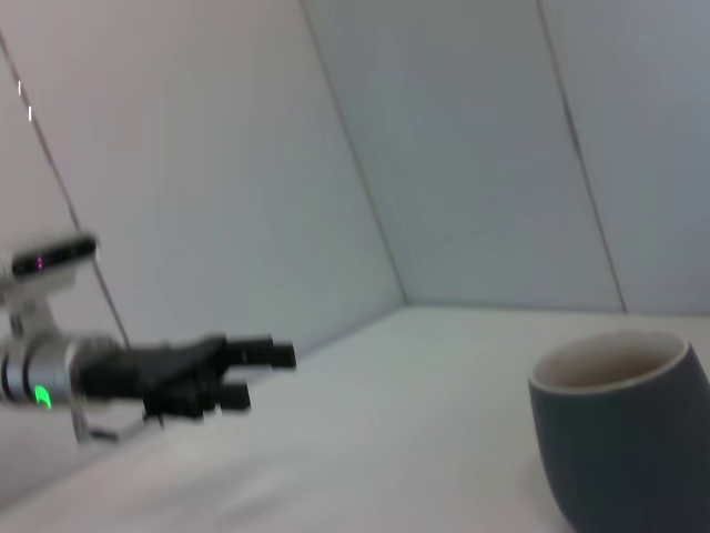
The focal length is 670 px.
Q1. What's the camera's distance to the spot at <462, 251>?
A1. Approximately 82.5cm

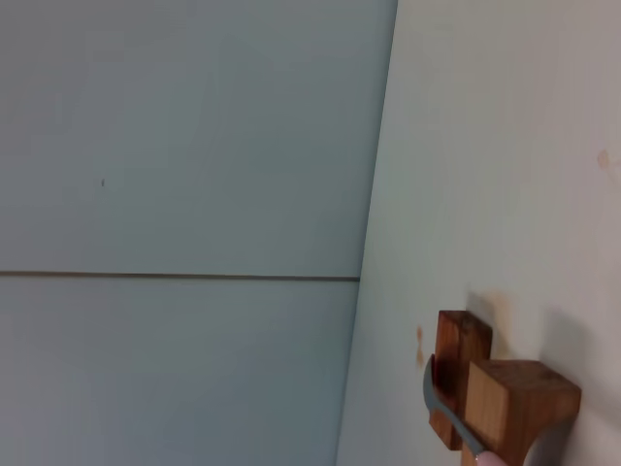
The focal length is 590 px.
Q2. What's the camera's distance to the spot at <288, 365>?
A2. Approximately 58.6cm

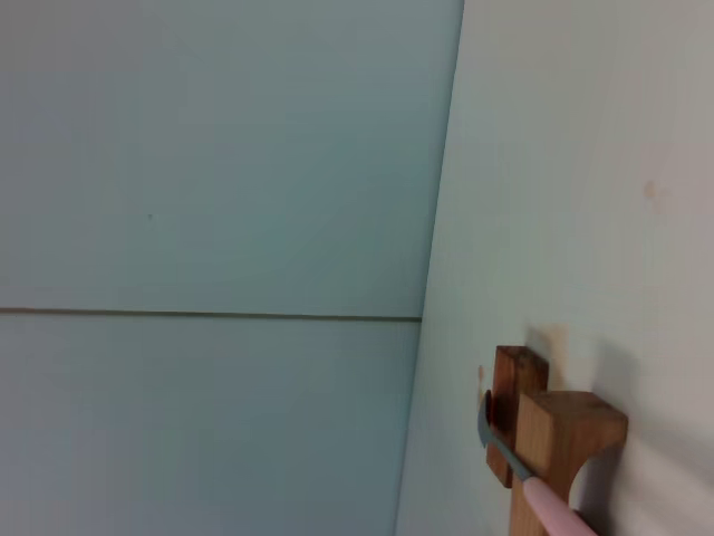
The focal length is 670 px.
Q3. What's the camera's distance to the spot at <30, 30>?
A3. Approximately 49.8cm

